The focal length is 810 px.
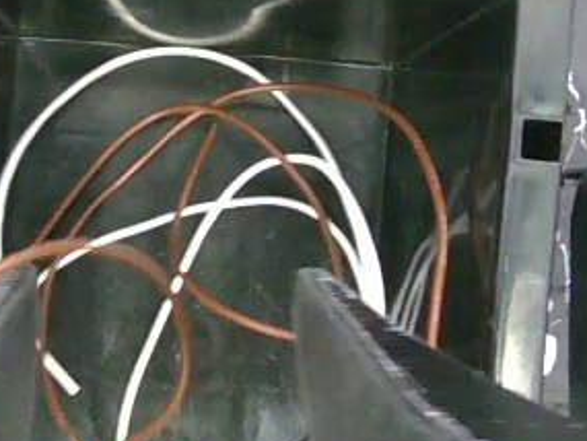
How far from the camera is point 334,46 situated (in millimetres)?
197

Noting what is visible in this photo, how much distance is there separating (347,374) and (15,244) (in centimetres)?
11.7

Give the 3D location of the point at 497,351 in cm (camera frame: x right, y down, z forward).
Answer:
(3.4, 2.2, 14.4)

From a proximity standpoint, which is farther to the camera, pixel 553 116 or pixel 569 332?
pixel 569 332

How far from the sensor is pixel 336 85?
8.33 inches

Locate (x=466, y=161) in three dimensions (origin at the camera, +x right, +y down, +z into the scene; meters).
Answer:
(0.032, -0.011, 0.160)

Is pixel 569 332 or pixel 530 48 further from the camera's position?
pixel 569 332

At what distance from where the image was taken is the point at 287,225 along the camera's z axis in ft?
0.696

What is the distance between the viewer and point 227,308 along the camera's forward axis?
21.2 cm

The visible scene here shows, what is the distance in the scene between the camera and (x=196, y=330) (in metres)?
0.209

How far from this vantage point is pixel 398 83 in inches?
8.23

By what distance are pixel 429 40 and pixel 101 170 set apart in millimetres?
87

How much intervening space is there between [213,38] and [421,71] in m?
0.050

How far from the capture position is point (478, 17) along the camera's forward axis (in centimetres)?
15.6

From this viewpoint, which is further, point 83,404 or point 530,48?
point 83,404

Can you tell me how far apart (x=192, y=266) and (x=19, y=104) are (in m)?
0.062

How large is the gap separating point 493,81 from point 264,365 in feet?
0.323

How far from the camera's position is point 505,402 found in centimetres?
9.0

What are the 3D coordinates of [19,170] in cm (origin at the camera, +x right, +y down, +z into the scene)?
(-7.1, -1.3, 20.1)

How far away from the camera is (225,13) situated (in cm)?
17.2

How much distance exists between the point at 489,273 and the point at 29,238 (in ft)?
0.378
